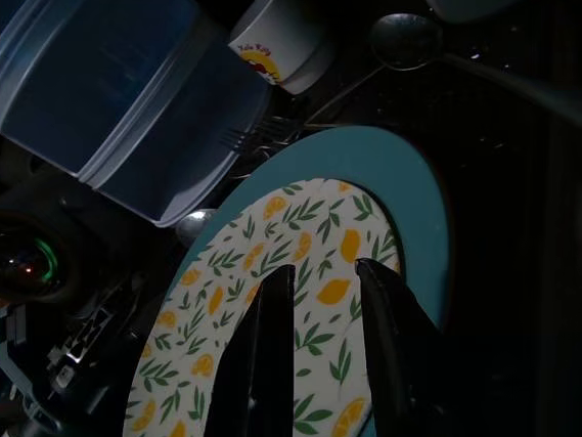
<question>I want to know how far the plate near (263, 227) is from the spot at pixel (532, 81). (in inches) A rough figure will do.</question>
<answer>Around 7 inches.</answer>
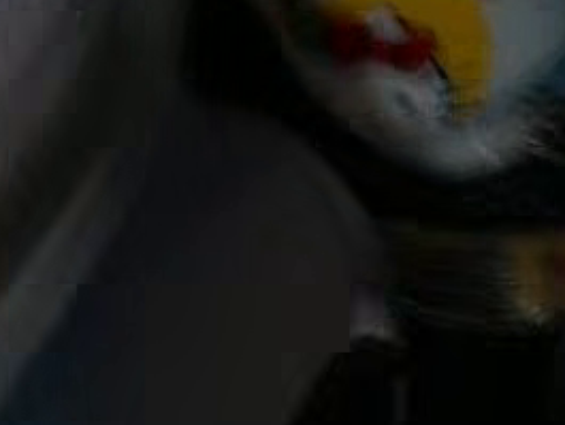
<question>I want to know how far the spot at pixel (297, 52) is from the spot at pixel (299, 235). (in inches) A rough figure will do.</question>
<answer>Around 2 inches.</answer>
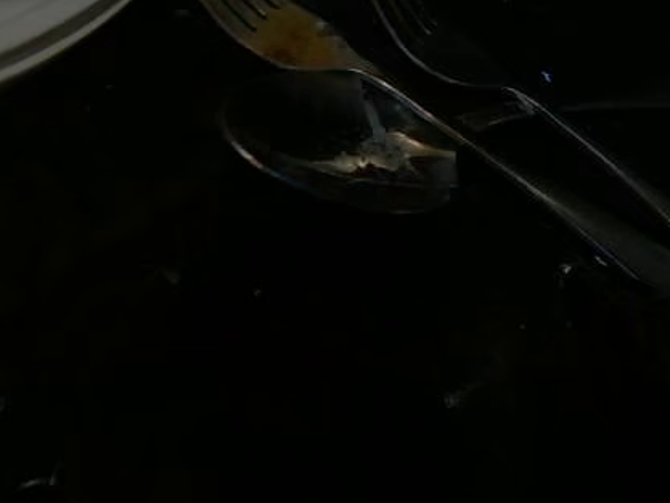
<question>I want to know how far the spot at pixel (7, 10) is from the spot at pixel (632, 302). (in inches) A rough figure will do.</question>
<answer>Around 5 inches.</answer>
